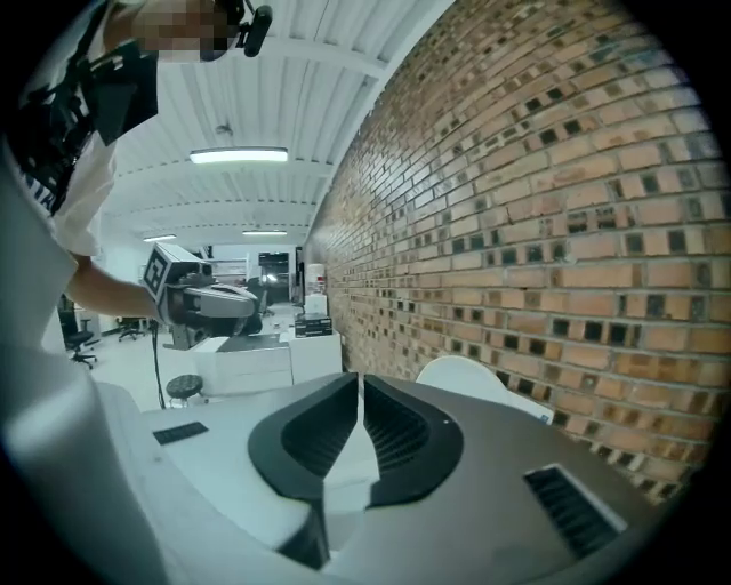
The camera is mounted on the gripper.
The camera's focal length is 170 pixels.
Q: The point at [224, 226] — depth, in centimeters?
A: 406.8
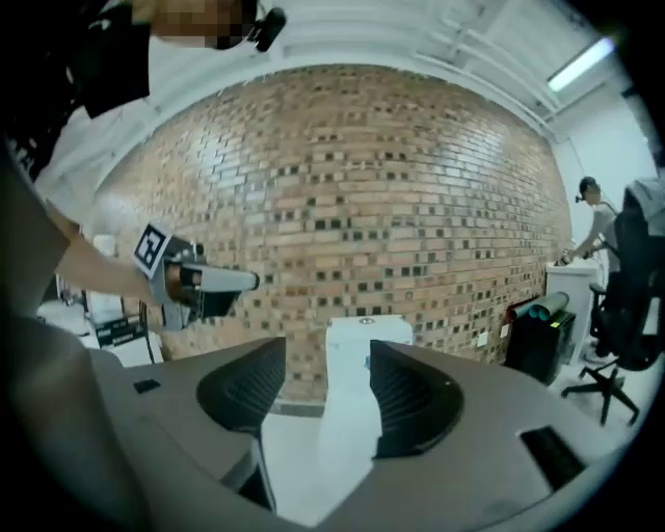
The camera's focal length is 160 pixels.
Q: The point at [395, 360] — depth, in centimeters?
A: 6.4
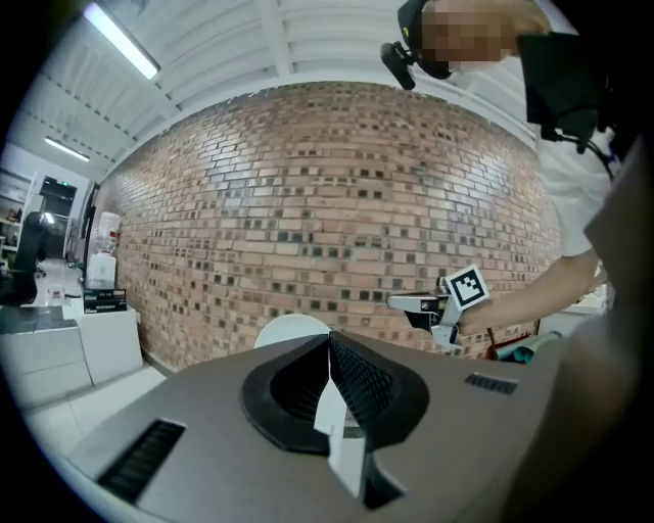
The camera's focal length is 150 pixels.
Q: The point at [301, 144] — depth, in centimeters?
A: 78.5
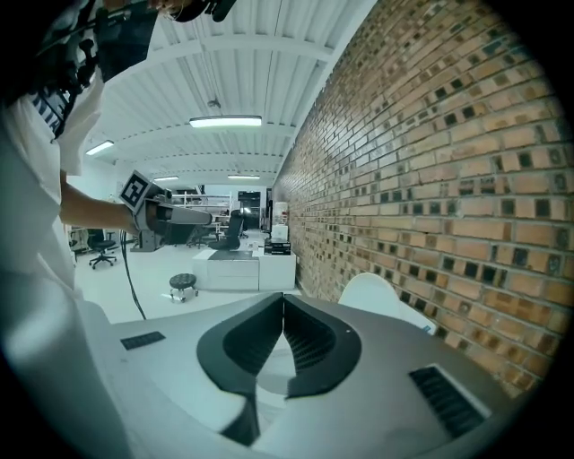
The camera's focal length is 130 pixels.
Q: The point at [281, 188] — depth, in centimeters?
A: 365.5
